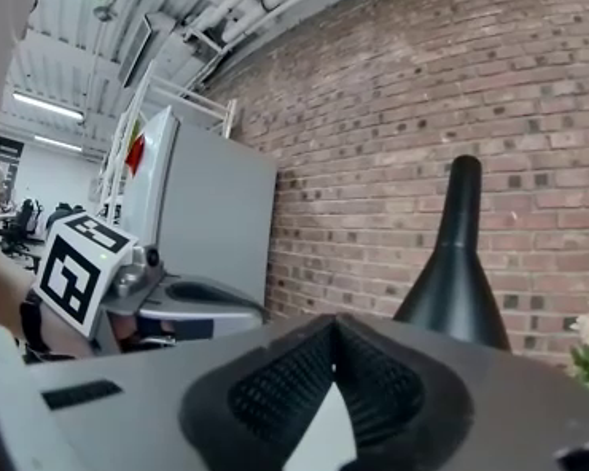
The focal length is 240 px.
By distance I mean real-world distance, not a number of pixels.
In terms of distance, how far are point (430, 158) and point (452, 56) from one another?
16.65 inches

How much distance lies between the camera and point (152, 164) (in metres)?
0.744

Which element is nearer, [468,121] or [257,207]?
[468,121]

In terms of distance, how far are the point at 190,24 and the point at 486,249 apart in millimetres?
2497

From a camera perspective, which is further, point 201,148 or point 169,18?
point 169,18

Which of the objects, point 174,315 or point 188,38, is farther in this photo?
point 188,38

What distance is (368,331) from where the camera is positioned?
0.098 metres

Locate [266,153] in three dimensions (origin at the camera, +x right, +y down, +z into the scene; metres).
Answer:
(-0.165, -0.451, 1.298)

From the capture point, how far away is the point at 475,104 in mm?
573

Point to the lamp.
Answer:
(459, 268)

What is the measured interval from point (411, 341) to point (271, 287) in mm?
1155

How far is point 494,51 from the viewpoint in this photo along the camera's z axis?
49.8 centimetres

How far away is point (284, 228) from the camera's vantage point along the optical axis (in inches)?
45.82

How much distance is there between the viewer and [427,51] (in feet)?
2.203

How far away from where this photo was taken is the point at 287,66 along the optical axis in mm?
1247

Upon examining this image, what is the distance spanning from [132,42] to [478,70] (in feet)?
8.802

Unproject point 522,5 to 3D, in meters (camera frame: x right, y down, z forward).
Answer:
(0.819, -0.818, 0.378)

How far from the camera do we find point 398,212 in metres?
0.775
